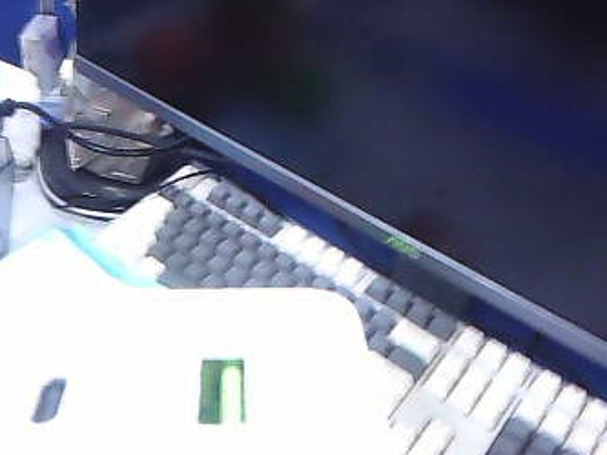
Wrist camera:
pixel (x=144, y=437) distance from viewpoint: 8.4 cm
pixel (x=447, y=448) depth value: 60.9 cm
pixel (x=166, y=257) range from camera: 69.6 cm
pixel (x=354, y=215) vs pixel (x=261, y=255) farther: Pixel (x=261, y=255)
